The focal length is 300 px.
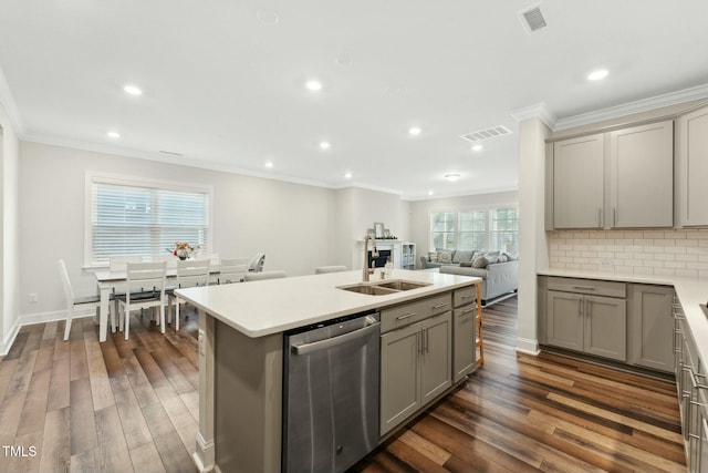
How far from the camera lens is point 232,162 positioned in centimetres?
599

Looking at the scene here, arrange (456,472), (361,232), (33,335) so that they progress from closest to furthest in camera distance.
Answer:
(456,472), (33,335), (361,232)

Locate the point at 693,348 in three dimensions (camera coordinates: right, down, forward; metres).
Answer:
(1.63, 0.54, 1.45)

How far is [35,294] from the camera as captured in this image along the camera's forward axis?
4.43 metres

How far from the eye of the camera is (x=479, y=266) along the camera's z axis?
6.04 meters

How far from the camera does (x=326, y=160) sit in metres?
5.85

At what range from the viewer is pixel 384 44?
231 centimetres

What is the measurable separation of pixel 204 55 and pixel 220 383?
97.9 inches

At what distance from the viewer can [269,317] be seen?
1.49m

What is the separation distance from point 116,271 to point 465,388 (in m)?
4.91

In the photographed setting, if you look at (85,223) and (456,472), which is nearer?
(456,472)

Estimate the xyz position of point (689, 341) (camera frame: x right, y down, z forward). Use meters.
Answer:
(1.77, 0.55, 1.59)

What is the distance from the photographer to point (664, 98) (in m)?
2.98

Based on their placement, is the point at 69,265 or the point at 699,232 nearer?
the point at 699,232

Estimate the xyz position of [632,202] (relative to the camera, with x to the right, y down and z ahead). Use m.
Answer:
(2.89, -0.36, 3.13)

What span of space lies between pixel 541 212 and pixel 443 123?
1.62 m

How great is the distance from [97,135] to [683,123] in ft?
23.2

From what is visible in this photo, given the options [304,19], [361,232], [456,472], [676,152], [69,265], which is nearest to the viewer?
[456,472]

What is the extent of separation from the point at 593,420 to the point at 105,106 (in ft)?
18.2

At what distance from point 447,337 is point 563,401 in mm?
1067

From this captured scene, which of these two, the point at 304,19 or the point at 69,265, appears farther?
the point at 69,265

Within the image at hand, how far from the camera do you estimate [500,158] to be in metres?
5.68

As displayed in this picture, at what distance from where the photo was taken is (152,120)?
385 cm
